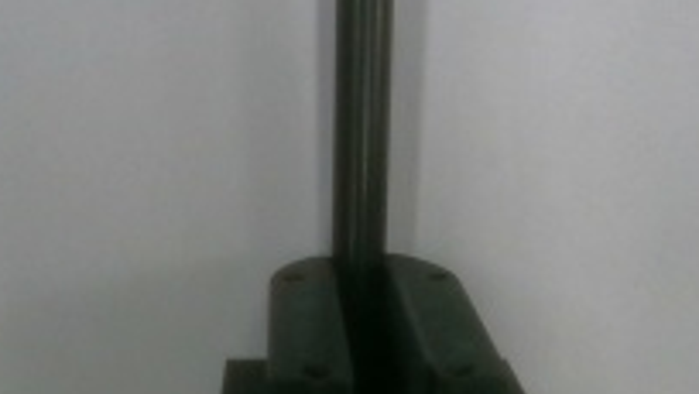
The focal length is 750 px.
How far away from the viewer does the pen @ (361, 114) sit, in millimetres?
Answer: Looks like 100 mm.
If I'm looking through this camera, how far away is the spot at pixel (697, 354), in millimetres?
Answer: The depth is 115 mm.
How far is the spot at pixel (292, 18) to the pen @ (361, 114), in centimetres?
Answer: ~1.9 cm
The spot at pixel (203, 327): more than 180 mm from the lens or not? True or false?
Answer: False.
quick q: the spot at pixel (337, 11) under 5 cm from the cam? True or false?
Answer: False.
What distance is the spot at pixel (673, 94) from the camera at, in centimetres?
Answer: Looks like 11.0 cm.
